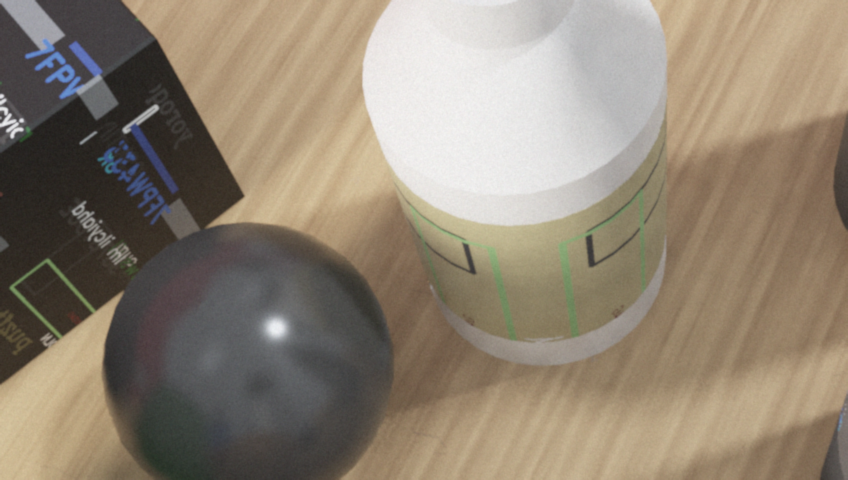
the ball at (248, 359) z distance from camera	0.28 m
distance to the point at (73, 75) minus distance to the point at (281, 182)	-0.07 m
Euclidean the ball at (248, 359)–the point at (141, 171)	0.08 m
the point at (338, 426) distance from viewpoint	0.29 m
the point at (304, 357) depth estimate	0.28 m
